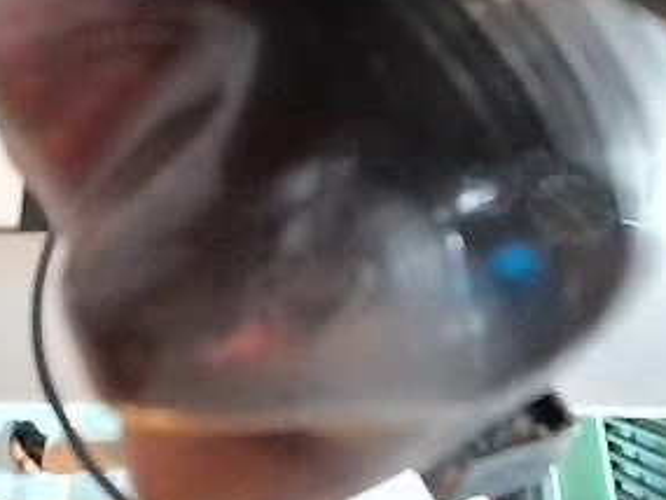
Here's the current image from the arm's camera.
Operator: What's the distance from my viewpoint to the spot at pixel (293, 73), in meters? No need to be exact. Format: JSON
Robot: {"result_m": 0.08}
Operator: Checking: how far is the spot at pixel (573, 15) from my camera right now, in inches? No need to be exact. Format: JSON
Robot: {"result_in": 3}
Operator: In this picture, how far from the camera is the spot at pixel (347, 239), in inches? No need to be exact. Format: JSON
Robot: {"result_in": 3}
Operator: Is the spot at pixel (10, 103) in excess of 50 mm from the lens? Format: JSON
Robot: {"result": true}
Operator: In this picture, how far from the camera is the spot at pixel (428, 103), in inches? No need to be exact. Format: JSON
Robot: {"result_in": 3}
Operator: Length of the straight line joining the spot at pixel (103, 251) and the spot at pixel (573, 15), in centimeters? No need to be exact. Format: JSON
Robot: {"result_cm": 6}
